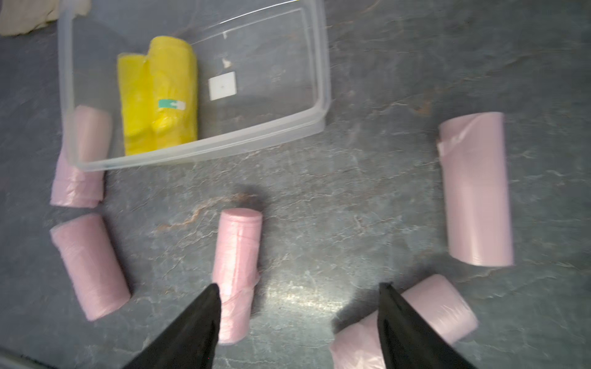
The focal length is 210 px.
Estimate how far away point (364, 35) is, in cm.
24.7
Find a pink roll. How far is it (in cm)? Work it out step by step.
Position in the image: (78, 237)
Endpoints: (73, 219), (111, 312)
Apparent size = √((111 - 73)² + (312 - 219)²) = 100 px
Actual size ≈ 13.5 cm
Depth = focal length · actual size / apparent size = 210 · 13.5 / 100 = 28.4 cm
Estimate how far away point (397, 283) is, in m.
0.232
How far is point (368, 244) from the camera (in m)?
0.240
